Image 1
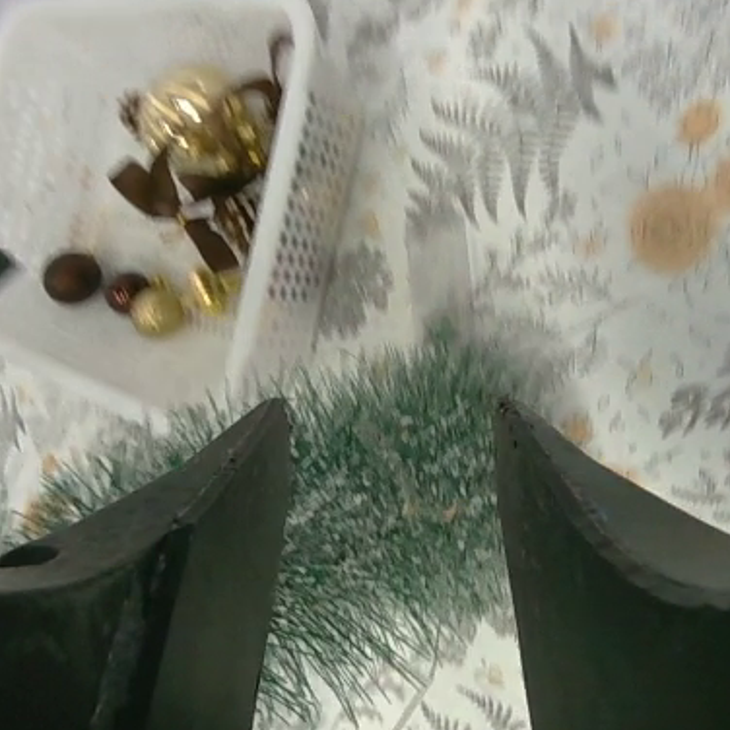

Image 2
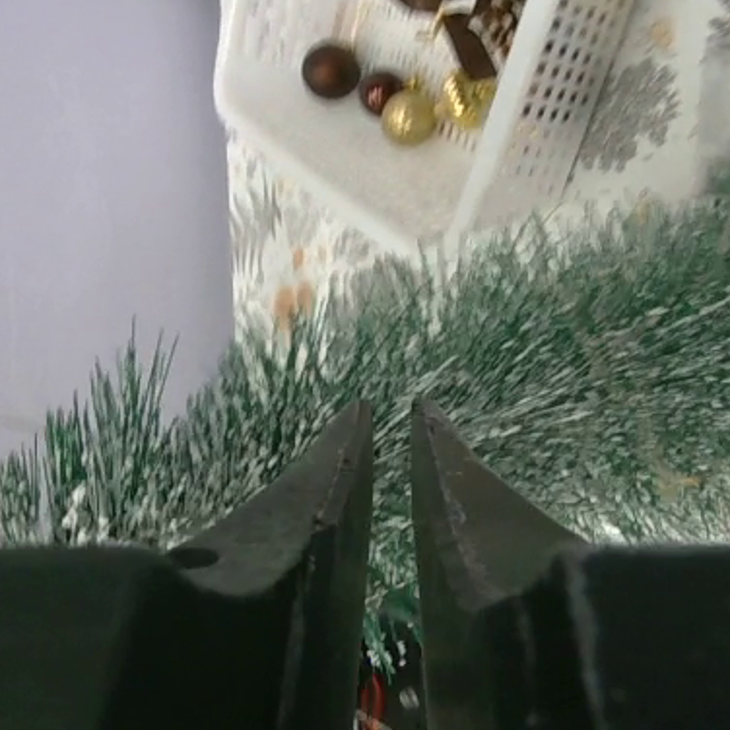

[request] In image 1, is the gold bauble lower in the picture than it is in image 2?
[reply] Yes
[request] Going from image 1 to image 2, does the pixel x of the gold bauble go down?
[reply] No
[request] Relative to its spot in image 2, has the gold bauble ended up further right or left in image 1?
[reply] Left
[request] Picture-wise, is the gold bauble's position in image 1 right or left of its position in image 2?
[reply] Left
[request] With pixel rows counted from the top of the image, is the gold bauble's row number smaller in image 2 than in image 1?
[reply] Yes
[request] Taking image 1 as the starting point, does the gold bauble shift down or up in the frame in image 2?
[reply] Up
